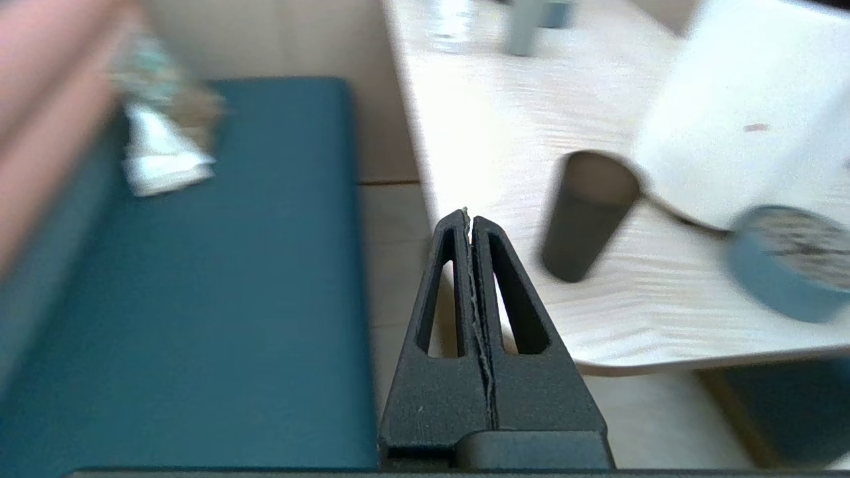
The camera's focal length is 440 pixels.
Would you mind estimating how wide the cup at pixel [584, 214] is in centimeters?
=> 5.9 cm
